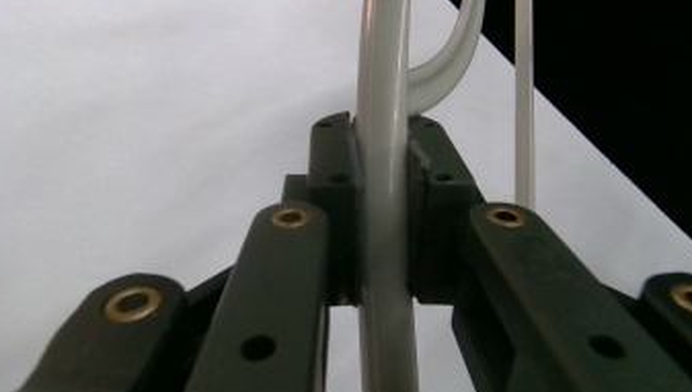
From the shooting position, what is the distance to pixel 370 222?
95 mm

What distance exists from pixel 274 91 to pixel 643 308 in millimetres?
279

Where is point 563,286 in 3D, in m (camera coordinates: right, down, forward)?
(0.031, 0.013, 0.064)

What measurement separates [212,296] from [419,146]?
2.11 inches

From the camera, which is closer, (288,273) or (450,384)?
(288,273)

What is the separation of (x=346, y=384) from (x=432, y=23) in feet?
1.189

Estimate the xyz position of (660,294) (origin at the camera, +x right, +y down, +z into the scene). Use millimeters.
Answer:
(46, 14, 65)

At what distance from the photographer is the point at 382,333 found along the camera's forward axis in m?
0.092

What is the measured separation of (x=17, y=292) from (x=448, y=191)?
192 mm

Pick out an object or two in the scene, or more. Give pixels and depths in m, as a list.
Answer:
- bar (385, 202): 0.096 m

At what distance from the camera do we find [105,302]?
6.4 centimetres

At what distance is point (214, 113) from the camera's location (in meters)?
0.280

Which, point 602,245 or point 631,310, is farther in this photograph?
point 602,245

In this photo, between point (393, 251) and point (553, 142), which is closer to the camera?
point (393, 251)

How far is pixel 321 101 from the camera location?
326mm

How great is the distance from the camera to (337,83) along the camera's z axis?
34.4 centimetres

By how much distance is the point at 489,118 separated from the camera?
0.404 meters

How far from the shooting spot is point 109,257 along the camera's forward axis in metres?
0.210
